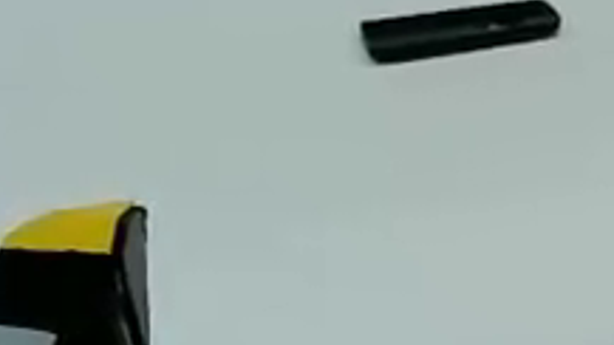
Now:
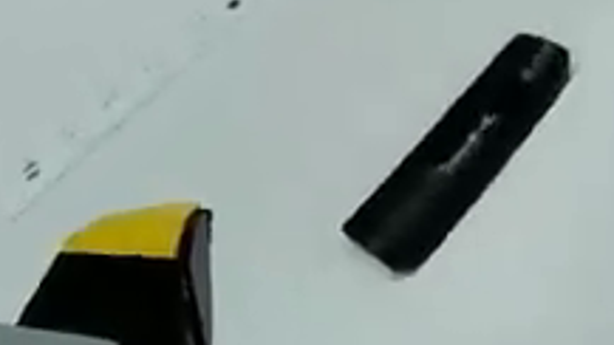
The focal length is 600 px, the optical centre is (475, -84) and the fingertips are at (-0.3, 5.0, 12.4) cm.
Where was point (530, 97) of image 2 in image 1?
[524, 31]
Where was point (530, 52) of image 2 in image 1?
[539, 11]
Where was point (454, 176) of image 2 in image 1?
[450, 39]
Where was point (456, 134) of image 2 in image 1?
[463, 20]
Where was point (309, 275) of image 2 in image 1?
[313, 43]
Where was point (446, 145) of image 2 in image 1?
[452, 22]
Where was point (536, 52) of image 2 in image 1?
[543, 14]
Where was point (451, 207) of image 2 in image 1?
[436, 49]
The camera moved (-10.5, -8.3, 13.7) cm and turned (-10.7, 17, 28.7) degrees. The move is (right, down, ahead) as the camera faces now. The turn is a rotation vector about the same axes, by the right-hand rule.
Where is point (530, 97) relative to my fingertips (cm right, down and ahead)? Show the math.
In image 1: (524, 31)
Lens distortion: small
With the camera's turn undone = (524, 31) rotated by (10.7, -17, -28.7) degrees = (373, -71)
Shift in y = -71 − 97 = -168 px
Pixels from centre = -71 − (-84) = 13 px
Depth = (focal length × move down − pixels from centre × move ahead) ÷ shift = (600 × (-8.3) − 13 × 13.7) ÷ (-168) = (-4980 − 178.1) ÷ (-168) = -5158.1 ÷ (-168) = 30.7 cm
Right of the camera ≈ 2.9 cm
Down from the camera ≈ 9.6 cm
From the fingertips = (right, down, depth) − fingertips = (2.9, 9.6, 30.7) − (-0.3, 5.0, 12.4) = (3.2, 4.6, 18.3) cm
Between the fingers? no
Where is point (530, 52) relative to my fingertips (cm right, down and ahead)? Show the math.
In image 1: (539, 11)
Lens distortion: small
With the camera's turn undone = (539, 11) rotated by (10.7, -17, -28.7) degrees = (377, -96)
Shift in x = 377 − 530 = -153 px
Pixels from centre = 377 − 475 = -98 px
Depth = (focal length × move right − pixels from centre × move ahead) ÷ shift = (600 × (-10.5) − (-98) × 13.7) ÷ (-153) = (-6300 − (-1342.6)) ÷ (-153) = -4957.4 ÷ (-153) = 32.4 cm
Right of the camera ≈ 3.0 cm
Down from the camera ≈ 7.5 cm
From the fingertips = (right, down, depth) − fingertips = (3.0, 7.5, 32.4) − (-0.3, 5.0, 12.4) = (3.3, 2.5, 20.0) cm
Between the fingers? no
